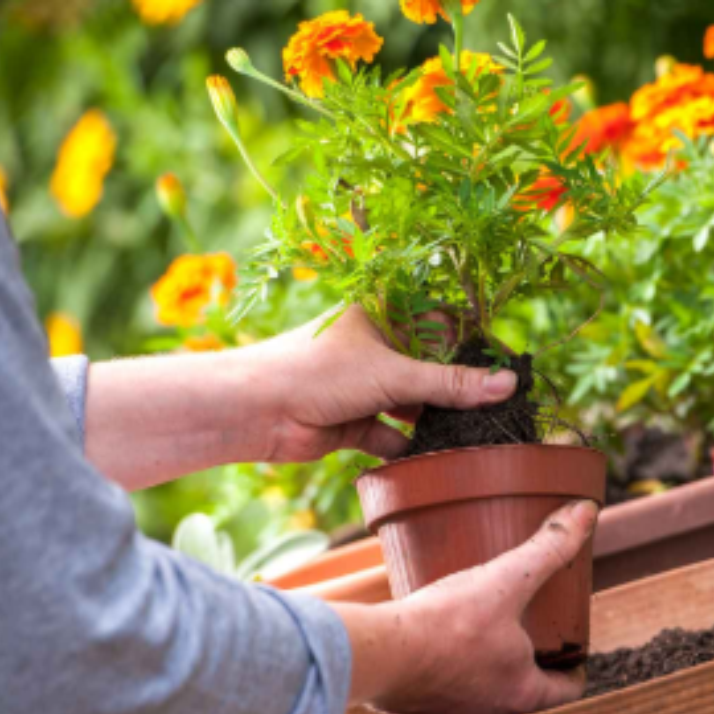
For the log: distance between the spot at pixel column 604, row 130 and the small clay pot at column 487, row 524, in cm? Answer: Approx. 53.9 centimetres.
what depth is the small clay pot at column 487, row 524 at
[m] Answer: Approx. 1.060 metres.
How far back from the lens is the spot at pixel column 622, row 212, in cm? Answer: Approx. 110.6 centimetres.
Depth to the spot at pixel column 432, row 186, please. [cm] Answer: Approx. 107.4 centimetres.
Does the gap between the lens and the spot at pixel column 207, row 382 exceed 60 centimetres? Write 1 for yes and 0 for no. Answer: 1
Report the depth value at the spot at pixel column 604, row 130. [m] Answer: Approx. 1.532 metres.
